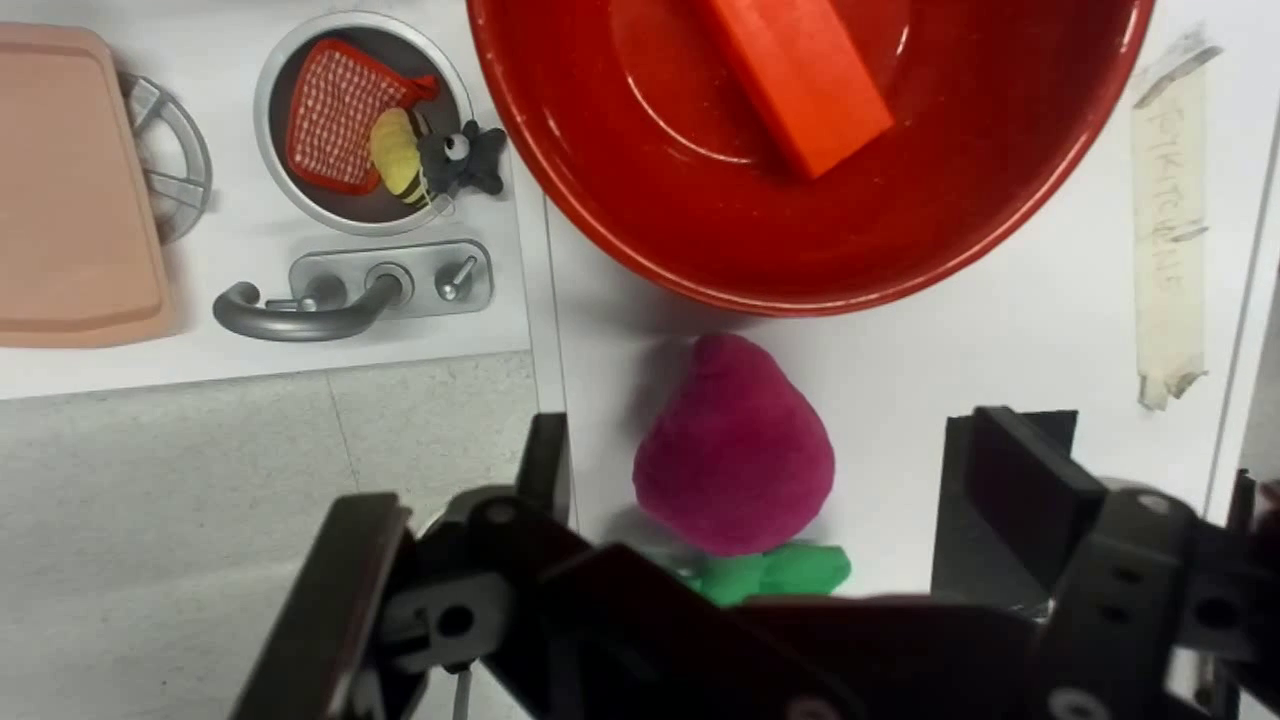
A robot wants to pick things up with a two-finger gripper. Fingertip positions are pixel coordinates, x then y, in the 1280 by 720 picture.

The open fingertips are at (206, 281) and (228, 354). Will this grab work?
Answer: No

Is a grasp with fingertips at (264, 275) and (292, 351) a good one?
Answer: Yes

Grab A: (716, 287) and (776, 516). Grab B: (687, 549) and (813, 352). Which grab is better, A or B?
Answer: B

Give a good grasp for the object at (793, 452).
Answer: [[608, 501], [835, 383]]

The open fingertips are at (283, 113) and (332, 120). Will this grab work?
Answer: Yes

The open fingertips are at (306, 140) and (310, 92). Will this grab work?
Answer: No

